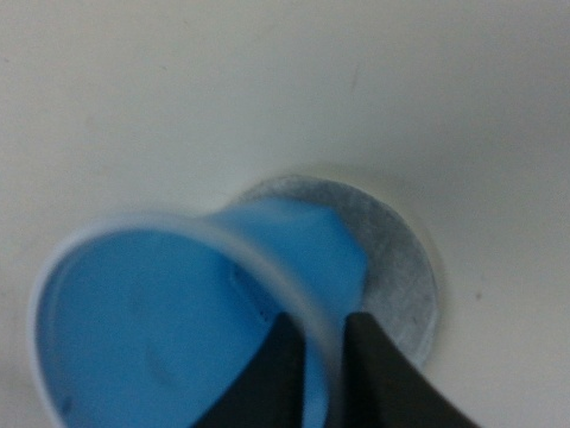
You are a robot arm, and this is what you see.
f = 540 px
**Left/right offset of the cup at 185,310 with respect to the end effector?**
0.039 m to the left

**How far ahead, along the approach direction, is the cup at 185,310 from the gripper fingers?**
0.048 m

